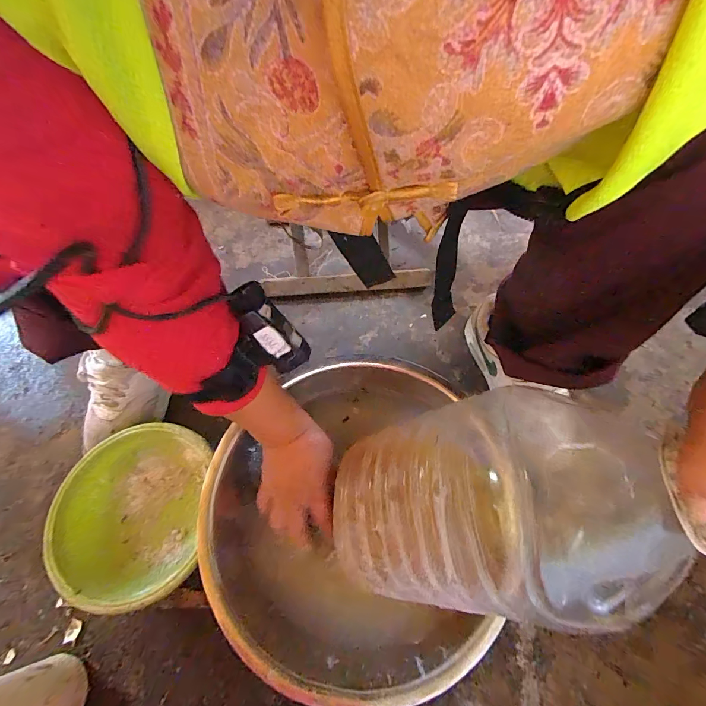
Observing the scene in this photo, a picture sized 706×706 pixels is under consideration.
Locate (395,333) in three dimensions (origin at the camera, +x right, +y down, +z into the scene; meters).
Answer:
(0.069, -0.030, 0.577)

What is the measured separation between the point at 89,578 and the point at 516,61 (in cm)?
54.4

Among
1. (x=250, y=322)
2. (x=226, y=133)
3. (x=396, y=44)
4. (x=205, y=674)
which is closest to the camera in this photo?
(x=396, y=44)

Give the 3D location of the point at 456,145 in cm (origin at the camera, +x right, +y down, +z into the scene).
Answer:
(3.9, -7.9, 13.5)

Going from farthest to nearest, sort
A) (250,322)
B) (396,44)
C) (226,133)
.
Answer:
(250,322)
(226,133)
(396,44)

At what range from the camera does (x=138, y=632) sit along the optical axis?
1.366 ft

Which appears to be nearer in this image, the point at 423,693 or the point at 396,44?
the point at 396,44

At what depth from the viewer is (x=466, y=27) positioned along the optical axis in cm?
10.3

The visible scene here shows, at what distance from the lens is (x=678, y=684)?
1.206 feet

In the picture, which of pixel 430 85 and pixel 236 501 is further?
pixel 236 501

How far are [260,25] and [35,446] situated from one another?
0.63 metres

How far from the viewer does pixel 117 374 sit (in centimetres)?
45.7

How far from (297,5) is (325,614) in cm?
48.0

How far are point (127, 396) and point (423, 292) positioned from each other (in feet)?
1.51

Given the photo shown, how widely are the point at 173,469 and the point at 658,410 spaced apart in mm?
678

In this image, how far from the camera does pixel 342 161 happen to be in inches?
5.74

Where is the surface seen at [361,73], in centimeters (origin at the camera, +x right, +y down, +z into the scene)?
(0.3, -8.6, 11.0)

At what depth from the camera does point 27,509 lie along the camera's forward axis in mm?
469

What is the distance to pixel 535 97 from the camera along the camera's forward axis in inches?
4.66

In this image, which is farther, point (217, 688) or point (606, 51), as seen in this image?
point (217, 688)

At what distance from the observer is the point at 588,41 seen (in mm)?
106

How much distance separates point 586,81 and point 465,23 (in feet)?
0.15

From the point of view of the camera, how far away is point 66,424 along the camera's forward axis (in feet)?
1.75
